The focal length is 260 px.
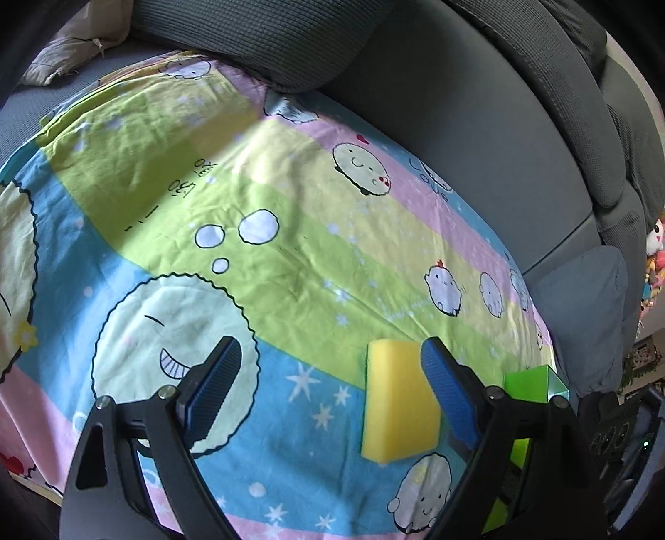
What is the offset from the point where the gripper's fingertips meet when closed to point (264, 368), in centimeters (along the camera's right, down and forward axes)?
(-4.5, 2.8, 2.4)

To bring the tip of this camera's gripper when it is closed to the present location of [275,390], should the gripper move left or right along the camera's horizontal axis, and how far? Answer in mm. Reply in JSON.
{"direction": "left", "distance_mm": 38}

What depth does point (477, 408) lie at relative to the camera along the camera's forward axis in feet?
0.21

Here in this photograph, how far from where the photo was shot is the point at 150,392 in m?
0.11

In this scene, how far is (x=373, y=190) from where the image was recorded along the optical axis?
12.11 inches

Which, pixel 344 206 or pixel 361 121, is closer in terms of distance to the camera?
pixel 344 206

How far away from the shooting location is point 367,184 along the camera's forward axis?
0.30 metres

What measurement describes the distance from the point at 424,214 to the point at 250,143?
25.2 cm

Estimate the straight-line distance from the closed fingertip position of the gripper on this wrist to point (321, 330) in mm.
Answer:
55

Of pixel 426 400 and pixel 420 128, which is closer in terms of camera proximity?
pixel 426 400

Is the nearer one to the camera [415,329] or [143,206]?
[143,206]

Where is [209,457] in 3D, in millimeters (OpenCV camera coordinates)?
(-74, 110, 108)

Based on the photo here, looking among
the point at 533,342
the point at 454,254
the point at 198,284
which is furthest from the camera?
the point at 533,342

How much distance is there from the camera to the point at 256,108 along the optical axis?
0.27 meters

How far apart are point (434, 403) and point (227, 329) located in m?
0.16

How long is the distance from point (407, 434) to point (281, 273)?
15.0 centimetres

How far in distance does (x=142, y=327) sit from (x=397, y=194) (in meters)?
0.33

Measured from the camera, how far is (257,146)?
0.794 ft

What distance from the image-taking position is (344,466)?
5.77 inches

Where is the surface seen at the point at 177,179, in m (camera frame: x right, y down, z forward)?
(-0.140, -0.083, 0.187)

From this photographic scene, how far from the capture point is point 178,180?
18.7cm

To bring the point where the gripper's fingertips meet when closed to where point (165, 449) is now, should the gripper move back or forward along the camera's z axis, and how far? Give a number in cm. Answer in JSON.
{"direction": "back", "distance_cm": 8.7}

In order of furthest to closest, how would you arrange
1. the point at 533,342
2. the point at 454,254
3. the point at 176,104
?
the point at 533,342 → the point at 454,254 → the point at 176,104

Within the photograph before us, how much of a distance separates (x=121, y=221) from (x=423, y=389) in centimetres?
26.2

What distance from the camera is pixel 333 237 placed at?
232 mm

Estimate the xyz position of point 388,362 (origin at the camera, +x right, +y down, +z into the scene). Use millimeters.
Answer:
(38, 63, 169)

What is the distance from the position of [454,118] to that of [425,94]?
0.07m
